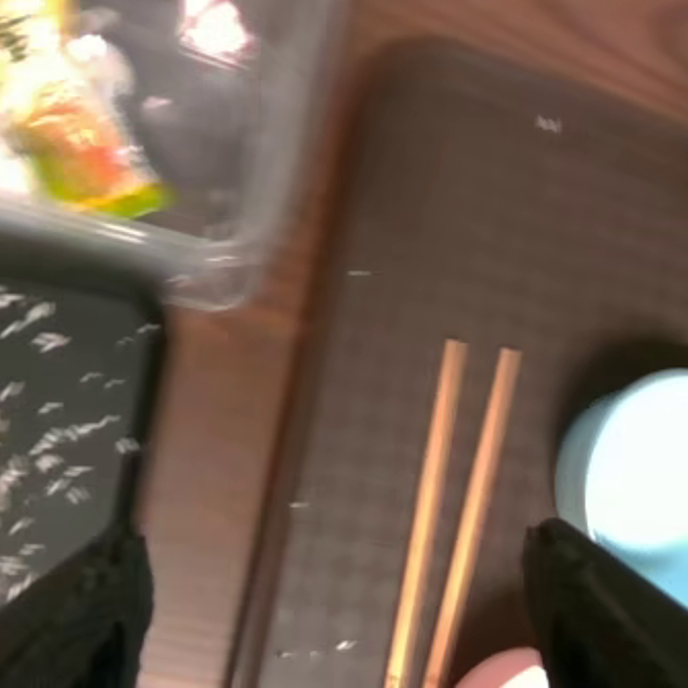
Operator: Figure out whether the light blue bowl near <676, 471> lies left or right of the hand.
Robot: right
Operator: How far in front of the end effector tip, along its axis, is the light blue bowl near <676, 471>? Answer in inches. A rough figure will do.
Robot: 8
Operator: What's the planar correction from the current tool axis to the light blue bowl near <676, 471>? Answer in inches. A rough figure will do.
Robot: right 7 and down 6
